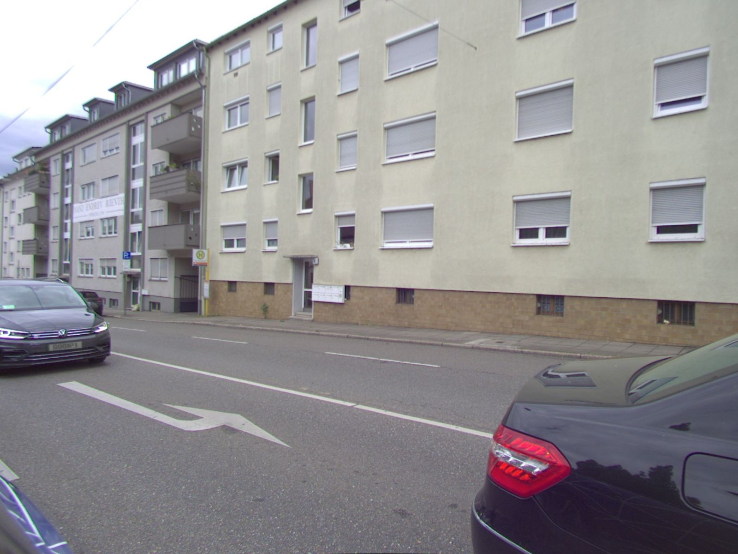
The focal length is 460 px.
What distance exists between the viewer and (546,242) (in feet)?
41.0

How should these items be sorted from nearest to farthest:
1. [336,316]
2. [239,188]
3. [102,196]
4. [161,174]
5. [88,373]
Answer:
1. [88,373]
2. [336,316]
3. [239,188]
4. [161,174]
5. [102,196]

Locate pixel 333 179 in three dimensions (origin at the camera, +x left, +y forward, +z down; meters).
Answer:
(1.34, 17.79, -3.64)

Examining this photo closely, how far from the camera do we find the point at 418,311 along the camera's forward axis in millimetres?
15184

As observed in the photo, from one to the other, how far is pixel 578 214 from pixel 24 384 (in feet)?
39.7

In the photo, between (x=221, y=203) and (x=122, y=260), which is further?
(x=122, y=260)

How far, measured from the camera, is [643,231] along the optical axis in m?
10.8

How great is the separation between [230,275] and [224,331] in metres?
5.73

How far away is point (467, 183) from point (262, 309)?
35.8 ft

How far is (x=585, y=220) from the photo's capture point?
1172 cm

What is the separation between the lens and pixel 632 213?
433 inches

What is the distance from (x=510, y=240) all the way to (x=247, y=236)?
42.0 ft

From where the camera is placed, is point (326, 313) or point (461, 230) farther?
point (326, 313)

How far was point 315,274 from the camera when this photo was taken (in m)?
18.3

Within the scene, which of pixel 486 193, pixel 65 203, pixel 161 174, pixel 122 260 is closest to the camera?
pixel 486 193

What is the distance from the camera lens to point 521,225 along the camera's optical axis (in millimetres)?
12987

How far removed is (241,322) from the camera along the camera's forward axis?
1966 centimetres

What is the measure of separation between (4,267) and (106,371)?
54562 millimetres

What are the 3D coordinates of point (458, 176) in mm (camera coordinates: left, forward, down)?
(-2779, 14196, -3033)

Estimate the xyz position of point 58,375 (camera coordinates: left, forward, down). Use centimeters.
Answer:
(515, 784, 158)

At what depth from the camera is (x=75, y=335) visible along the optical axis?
8.41 m

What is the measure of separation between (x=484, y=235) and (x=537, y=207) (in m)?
1.70

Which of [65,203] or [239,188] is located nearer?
[239,188]
